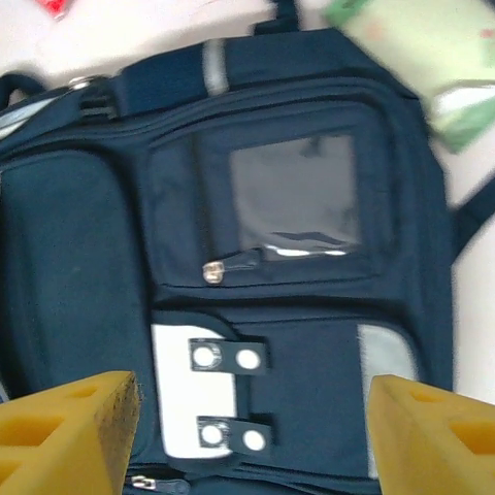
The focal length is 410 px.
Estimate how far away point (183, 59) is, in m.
0.287
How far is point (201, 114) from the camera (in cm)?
28.1
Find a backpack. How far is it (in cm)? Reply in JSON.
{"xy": [219, 221], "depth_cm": 27.6}
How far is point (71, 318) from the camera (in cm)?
29.3
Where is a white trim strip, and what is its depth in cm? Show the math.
Pixel: (213, 66)
Edge pixels: (211, 39), (217, 94)
Size in the image = √((217 - 211)² + (94 - 39)²) = 55 px
True size ≈ 4.0 cm
Distance from the camera = focal length · true size / size in the image = 410 · 4.0 / 55 = 29.8 cm
